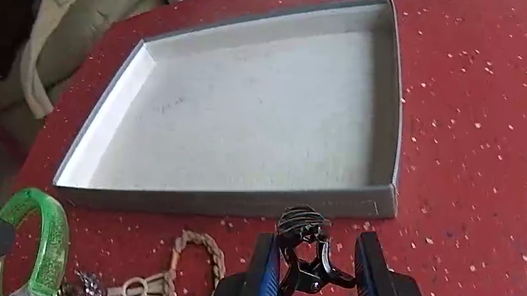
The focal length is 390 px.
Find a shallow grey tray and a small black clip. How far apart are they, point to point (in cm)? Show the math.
Shallow grey tray: at (264, 115), depth ≈ 31.4 cm
Small black clip: at (302, 225), depth ≈ 11.8 cm
Difference in the image plane ≈ 6.4 cm
Depth difference = 31.4 − 11.8 = 19.6 cm
Total distance = √(difference in the image plane² + depth difference²) = √(6.4² + 19.6²) = 20.6 cm
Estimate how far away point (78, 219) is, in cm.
29.7
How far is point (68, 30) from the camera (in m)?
0.876
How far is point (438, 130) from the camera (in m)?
0.267
